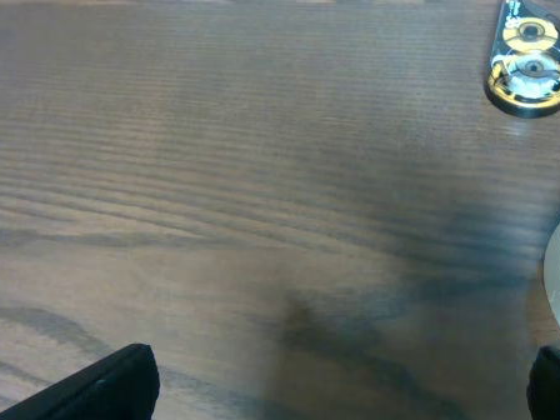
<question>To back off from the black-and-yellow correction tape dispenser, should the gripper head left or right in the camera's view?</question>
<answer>left</answer>
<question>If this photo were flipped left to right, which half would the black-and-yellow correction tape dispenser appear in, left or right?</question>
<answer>left</answer>
